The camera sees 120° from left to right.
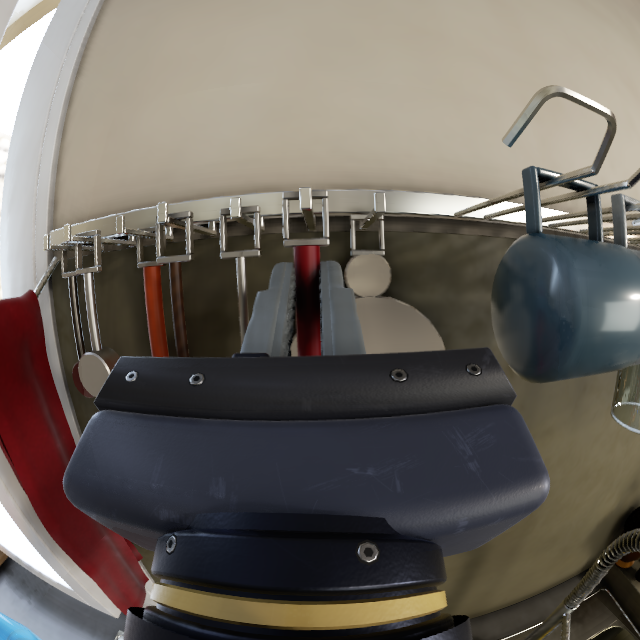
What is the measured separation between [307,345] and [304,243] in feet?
0.175

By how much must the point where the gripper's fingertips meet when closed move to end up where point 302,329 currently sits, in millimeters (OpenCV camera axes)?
(-3, 27, -2)

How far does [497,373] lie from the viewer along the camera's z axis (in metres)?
0.070

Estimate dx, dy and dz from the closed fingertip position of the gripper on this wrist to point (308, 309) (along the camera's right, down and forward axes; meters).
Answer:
(0.001, 0.017, -0.005)

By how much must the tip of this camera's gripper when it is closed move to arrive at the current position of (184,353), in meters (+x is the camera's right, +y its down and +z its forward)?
(-0.076, 0.043, 0.012)

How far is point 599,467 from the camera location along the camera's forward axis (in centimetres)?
28.2

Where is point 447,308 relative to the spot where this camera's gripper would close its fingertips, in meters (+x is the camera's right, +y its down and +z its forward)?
(0.115, 0.013, 0.082)

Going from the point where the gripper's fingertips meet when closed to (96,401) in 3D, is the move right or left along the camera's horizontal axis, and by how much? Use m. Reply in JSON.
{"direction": "left", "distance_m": 0.053}

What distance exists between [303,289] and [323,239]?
0.028 metres

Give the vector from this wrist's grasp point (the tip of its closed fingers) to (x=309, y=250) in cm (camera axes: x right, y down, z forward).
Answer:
(0.1, -1.3, -1.0)

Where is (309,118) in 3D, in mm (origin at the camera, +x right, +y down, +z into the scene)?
(-9, -172, 222)

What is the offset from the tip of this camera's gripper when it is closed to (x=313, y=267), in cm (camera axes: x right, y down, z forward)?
(0.3, -0.4, -0.8)

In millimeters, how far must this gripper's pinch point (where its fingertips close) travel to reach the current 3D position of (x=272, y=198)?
95

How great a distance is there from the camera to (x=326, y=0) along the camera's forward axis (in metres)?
0.194

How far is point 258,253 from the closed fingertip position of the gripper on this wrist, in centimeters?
3.3

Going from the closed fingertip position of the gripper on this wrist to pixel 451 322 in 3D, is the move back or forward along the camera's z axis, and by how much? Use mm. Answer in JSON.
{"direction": "forward", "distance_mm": 84}

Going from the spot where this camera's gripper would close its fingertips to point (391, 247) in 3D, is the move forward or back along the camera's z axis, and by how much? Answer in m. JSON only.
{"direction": "forward", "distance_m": 0.074}

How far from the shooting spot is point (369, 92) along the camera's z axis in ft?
0.711

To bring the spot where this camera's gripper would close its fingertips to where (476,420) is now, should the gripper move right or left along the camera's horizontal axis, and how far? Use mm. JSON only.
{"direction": "right", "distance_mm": 41}
